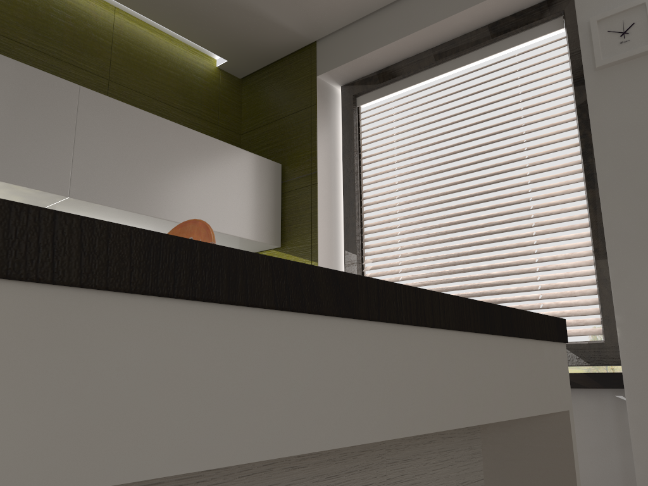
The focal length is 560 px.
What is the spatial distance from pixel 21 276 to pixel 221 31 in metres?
2.62

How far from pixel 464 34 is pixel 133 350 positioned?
2.40 m

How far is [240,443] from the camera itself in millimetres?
506

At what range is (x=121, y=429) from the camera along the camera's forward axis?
0.42 m

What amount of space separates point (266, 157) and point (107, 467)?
263cm

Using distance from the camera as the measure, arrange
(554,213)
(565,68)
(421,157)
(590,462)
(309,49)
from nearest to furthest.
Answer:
(590,462) < (554,213) < (309,49) < (421,157) < (565,68)

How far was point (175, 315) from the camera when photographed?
0.47 metres

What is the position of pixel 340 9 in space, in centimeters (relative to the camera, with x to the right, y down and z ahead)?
(8, -108, 260)

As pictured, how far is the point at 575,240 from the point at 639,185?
38.0 ft

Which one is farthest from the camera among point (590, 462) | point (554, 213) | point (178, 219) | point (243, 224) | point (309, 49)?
point (309, 49)

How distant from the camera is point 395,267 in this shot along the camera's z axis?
11427 mm

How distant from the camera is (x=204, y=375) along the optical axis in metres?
0.49

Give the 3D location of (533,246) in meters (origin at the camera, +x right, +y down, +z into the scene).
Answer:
(4.52, 0.08, 12.10)

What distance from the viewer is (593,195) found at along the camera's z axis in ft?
6.60

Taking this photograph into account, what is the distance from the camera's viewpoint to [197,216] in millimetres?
2387

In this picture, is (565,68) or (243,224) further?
(565,68)

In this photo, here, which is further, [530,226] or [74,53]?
[74,53]

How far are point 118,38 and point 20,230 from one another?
253 cm

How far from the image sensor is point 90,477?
1.31 ft

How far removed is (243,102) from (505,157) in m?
10.4

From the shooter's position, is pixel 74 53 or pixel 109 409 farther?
pixel 74 53

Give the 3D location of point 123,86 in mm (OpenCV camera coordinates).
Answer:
(-928, -726, 2600)

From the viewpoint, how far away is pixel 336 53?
276 centimetres
